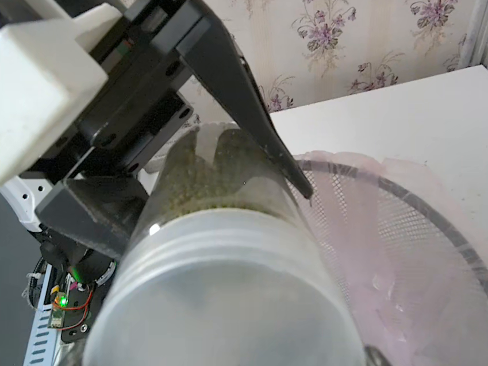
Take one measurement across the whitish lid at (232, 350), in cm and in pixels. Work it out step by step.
Physical size ≈ 6.0 cm
Edges: (86, 347), (362, 354)
Apparent size = sqrt((362 - 86)^2 + (354 - 347)^2) = 276 px
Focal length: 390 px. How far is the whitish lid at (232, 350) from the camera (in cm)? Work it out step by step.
Depth = focal length * physical size / apparent size = 390 * 6.0 / 276 = 8.5 cm
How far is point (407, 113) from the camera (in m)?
0.718
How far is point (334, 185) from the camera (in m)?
0.310
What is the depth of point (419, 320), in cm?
28.3
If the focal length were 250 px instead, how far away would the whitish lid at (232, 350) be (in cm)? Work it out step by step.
Depth = focal length * physical size / apparent size = 250 * 6.0 / 276 = 5.4 cm
